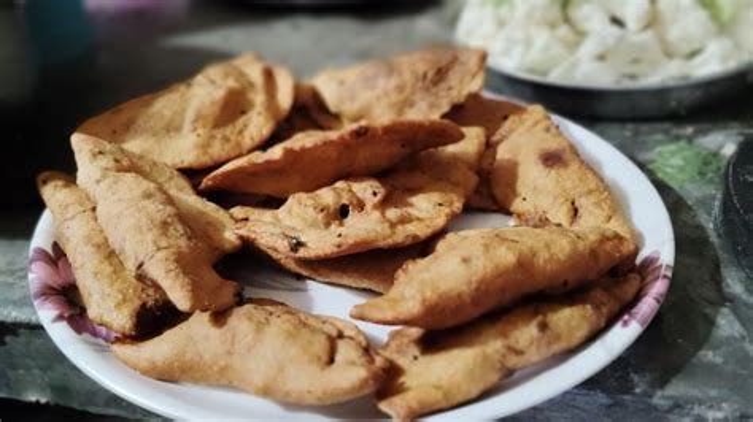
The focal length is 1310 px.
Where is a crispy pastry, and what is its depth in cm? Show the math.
Pixel: (494, 272)
Opposite edges: (351, 310), (631, 243)
Size in pixels = √((631 − 351)² + (310 − 243)²) = 288 px
True size ≈ 11.5 cm
Depth = focal length × true size ÷ size in pixels = 1310 × 11.5 ÷ 288 = 52.3 cm
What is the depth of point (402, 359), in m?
0.52
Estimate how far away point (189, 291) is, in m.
0.53
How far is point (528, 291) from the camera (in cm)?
52.8
